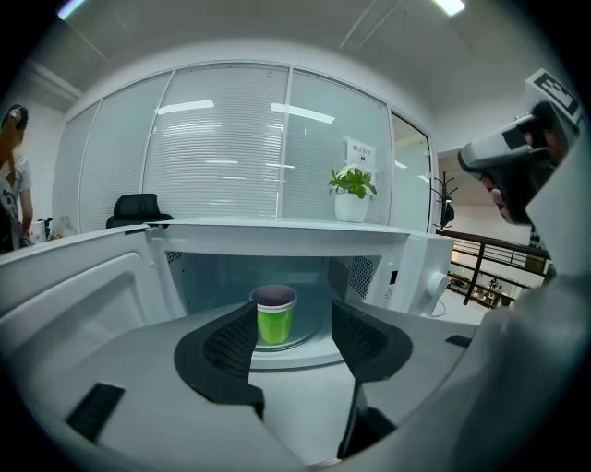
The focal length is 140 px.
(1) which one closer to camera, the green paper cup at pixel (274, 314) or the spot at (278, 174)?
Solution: green paper cup at pixel (274, 314)
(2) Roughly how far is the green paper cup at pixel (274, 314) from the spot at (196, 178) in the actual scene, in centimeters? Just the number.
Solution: 109.3
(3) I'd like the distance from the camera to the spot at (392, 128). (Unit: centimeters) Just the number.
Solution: 115.8
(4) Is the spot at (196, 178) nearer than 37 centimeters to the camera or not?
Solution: no
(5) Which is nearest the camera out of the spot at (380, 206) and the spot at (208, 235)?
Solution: spot at (208, 235)
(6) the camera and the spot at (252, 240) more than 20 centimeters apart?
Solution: no
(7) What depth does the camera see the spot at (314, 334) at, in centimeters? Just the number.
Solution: 23.4
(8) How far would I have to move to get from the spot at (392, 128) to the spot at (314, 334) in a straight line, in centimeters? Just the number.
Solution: 198.0
